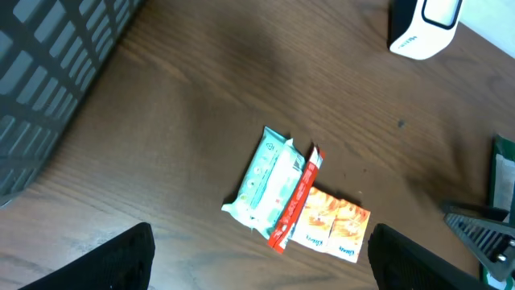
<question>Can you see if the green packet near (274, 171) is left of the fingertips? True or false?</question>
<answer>false</answer>
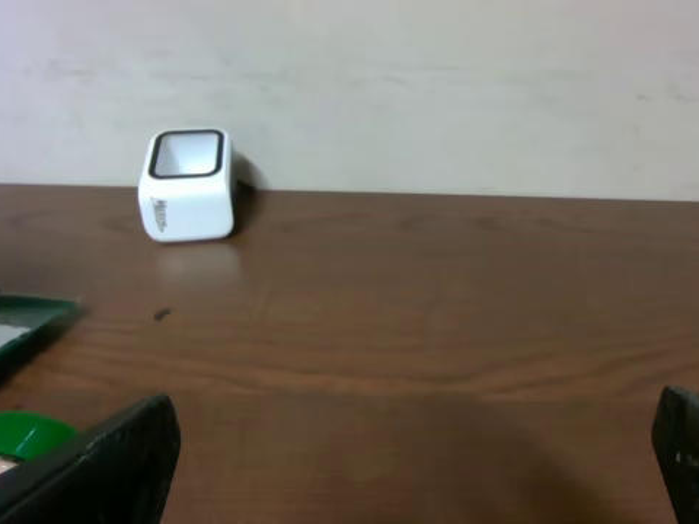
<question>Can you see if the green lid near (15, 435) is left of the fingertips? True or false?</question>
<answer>true</answer>
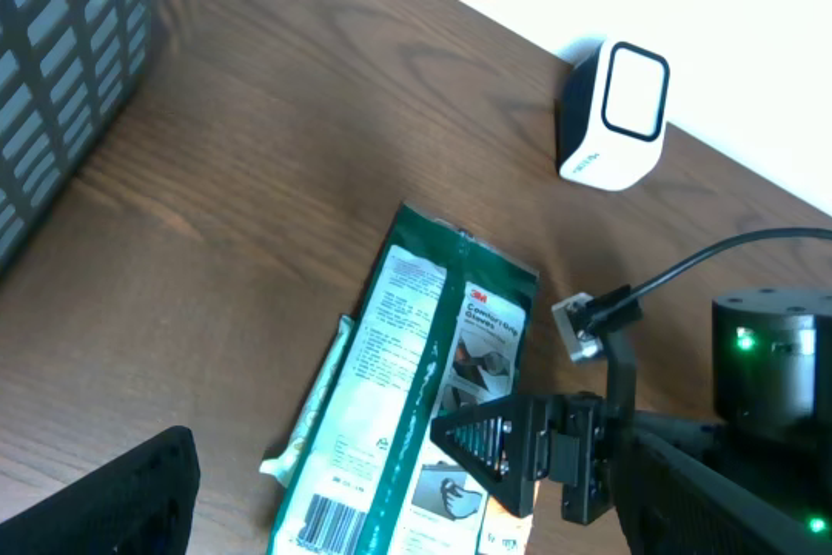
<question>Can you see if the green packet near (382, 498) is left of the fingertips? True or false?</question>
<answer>true</answer>
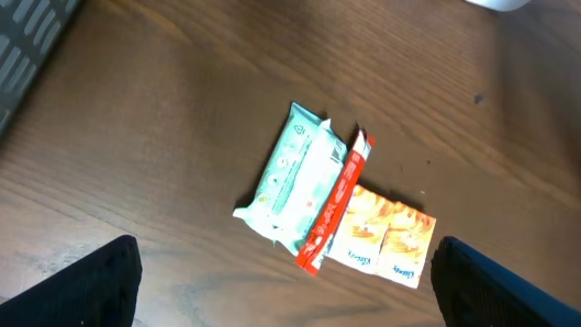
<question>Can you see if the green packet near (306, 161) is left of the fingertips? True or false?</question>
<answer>false</answer>
